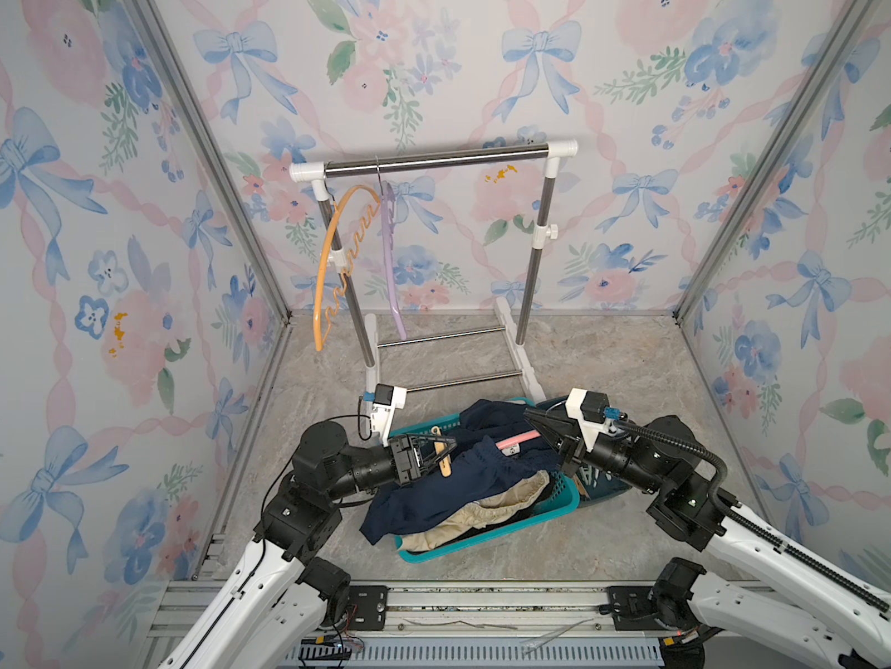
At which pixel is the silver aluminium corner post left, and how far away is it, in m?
(239, 205), 0.978 m
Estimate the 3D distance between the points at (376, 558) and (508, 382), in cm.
51.3
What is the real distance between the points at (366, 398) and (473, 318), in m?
0.653
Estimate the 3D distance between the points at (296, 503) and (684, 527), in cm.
49.7
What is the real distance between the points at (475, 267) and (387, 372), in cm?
37.5
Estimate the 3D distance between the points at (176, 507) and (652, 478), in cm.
84.7
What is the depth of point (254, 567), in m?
0.480
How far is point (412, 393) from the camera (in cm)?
104.5
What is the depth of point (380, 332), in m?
1.180
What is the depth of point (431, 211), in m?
1.026
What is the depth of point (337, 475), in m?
0.542
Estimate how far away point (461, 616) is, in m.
0.754
